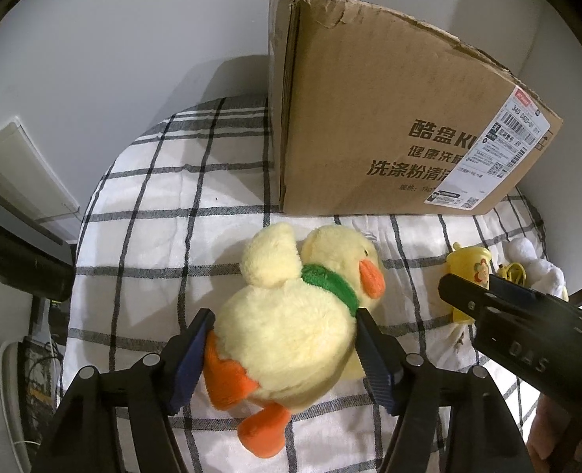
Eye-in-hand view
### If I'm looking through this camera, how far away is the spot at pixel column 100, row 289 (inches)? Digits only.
5.1

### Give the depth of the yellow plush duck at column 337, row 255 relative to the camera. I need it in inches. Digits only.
4.6

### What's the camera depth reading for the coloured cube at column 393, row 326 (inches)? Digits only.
Not visible.

